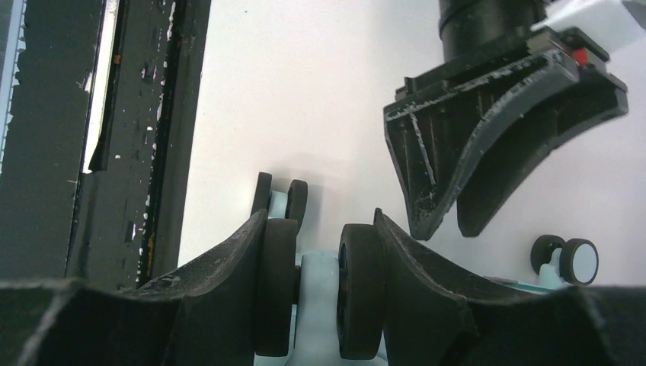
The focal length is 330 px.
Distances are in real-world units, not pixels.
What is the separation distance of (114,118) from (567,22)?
1.147ft

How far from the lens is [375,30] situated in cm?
37.5

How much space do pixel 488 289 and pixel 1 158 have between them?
0.382 m

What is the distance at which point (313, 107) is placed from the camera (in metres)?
0.355

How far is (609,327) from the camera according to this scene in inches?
1.24

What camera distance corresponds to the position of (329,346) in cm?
10.3

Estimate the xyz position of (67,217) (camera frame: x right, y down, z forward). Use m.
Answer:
(-0.232, 0.031, 0.292)

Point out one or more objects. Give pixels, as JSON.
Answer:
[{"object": "caster", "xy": [358, 289]}]

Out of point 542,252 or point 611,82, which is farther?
point 542,252

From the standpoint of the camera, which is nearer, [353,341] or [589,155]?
[353,341]

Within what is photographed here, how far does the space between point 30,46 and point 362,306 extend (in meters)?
0.373

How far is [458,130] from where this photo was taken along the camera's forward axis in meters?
0.187

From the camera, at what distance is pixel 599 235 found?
443 mm

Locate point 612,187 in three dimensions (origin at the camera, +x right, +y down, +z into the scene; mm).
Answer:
(399, 6, 451)

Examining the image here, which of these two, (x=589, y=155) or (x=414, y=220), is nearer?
(x=414, y=220)

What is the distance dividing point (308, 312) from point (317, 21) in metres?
0.334

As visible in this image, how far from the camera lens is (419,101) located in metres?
0.196

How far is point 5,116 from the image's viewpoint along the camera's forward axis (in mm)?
283
